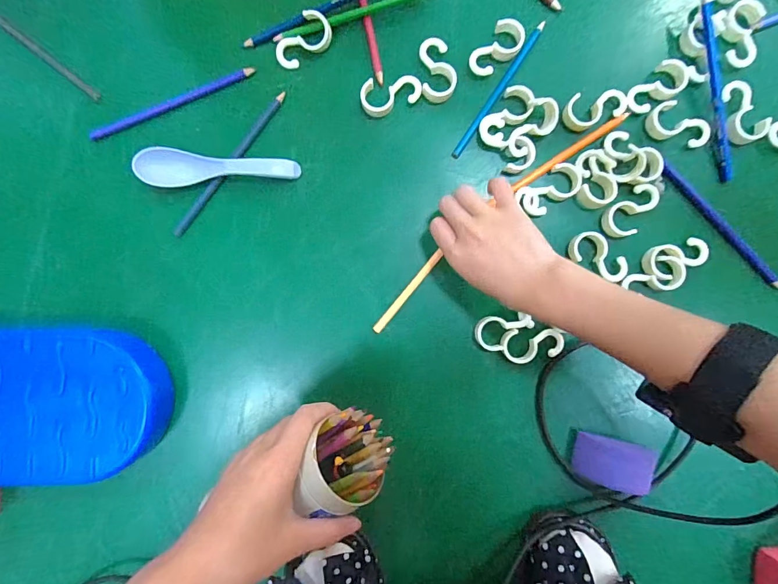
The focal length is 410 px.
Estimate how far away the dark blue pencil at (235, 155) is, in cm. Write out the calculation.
Edges: (285, 91), (174, 236)
Physical size across the view: about 17.5 cm
Apparent size = sqrt((285 - 174)^2 + (236 - 91)^2) = 183 px
Depth = focal length * physical size / apparent size = 410 * 17.5 / 183 = 39.2 cm
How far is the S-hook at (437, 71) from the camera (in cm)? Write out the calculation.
Edges: (435, 37), (441, 103)
Physical size across the view: about 6.3 cm
Apparent size = sqrt((441 - 435)^2 + (103 - 37)^2) = 66 px
Depth = focal length * physical size / apparent size = 410 * 6.3 / 66 = 39.1 cm
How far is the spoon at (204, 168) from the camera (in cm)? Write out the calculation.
Edges: (131, 167), (300, 167)
Physical size across the view: about 15.8 cm
Apparent size = 300 - 131 = 169 px
Depth = focal length * physical size / apparent size = 410 * 15.8 / 169 = 38.3 cm
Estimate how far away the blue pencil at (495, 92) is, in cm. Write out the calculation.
Edges: (545, 21), (454, 158)
Physical size across the view: about 15.6 cm
Apparent size = sqrt((545 - 454)^2 + (158 - 21)^2) = 164 px
Depth = focal length * physical size / apparent size = 410 * 15.6 / 164 = 39.0 cm
